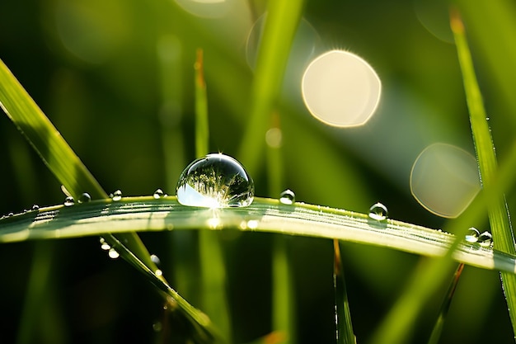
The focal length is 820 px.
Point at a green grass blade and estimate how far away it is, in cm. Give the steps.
Position in the image: (204, 237)
Endpoints: (197, 51), (229, 341)
Span in pixels = sqrt((229 - 197)^2 + (341 - 51)^2) = 292 px
Actual span: about 1.9 cm
Distance = focal length * actual span / span in pixels = 820 * 1.9 / 292 = 5.3 cm
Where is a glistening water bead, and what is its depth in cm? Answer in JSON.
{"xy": [215, 183], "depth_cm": 5.2}
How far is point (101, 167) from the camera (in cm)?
7.5
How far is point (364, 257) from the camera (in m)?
0.06
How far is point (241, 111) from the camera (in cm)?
7.5
